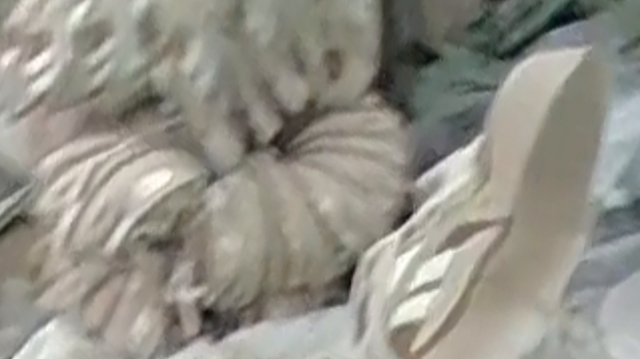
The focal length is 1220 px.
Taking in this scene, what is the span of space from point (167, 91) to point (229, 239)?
154 millimetres

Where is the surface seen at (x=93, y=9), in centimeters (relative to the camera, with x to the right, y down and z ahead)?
(-21.8, -16.5, 121.1)

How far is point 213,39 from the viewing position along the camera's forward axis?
4.082 ft

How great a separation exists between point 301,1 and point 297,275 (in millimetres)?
285

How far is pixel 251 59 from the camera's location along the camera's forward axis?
1.238 metres

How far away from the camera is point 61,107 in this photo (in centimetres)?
125.6

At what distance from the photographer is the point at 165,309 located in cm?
123.7

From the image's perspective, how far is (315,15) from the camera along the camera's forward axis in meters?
1.273

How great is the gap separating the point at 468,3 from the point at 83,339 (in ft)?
2.834

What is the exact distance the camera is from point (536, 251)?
0.727 meters

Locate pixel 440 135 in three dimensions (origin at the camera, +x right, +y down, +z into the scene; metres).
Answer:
(0.143, -0.053, 1.447)

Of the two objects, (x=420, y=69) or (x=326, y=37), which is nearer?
(x=326, y=37)

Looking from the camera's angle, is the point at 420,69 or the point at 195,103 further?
the point at 420,69

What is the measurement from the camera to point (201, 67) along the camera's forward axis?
1.248 meters

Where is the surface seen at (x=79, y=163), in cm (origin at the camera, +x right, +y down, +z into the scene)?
(-22.8, -1.5, 119.4)

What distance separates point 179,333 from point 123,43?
0.991ft

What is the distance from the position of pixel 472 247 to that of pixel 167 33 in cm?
75.9

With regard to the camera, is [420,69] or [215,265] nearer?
[215,265]

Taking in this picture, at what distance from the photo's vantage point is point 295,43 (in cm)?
129.9

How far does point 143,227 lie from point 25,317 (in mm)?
332

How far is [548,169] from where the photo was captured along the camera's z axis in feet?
2.290
